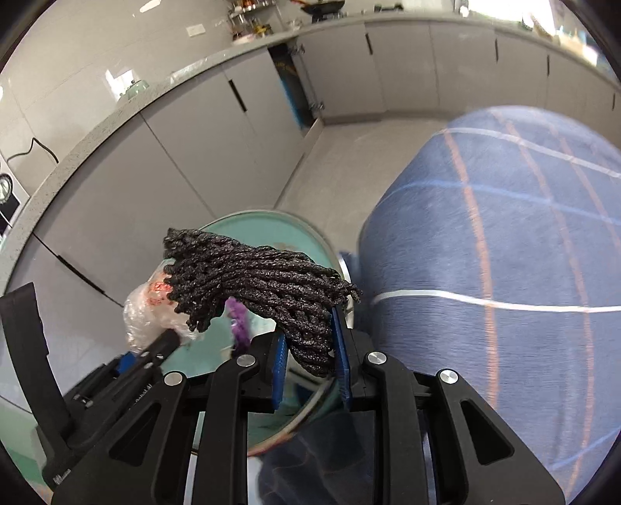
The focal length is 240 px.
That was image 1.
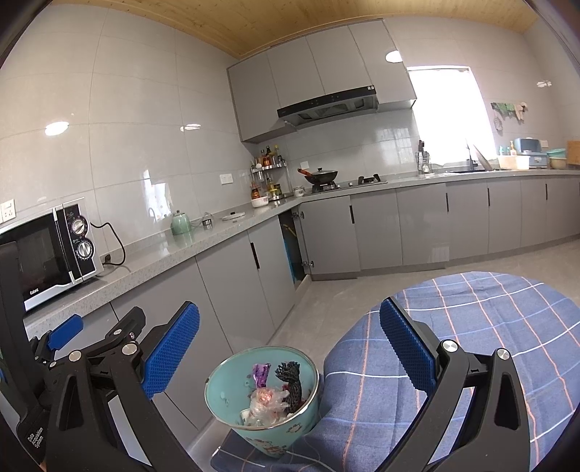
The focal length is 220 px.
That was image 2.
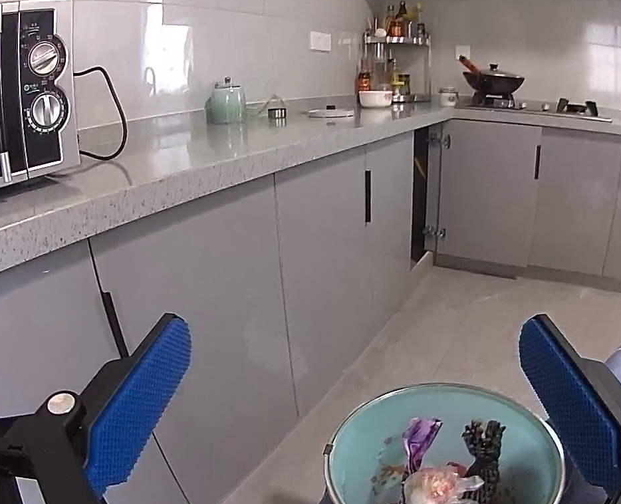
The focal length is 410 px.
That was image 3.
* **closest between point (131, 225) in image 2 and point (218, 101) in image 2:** Point (131, 225) in image 2.
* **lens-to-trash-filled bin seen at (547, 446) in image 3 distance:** 0.31 meters.
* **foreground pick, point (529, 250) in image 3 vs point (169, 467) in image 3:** Point (169, 467) in image 3.
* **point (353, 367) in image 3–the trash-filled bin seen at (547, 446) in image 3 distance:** 1.02 meters.
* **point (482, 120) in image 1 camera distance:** 0.18 meters.
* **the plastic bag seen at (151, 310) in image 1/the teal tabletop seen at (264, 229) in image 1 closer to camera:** The plastic bag.
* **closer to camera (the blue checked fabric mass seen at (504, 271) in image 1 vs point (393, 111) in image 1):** The blue checked fabric mass seen at (504, 271) in image 1.
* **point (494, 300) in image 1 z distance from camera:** 0.09 meters.
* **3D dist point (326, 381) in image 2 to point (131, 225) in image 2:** 1.24 meters.
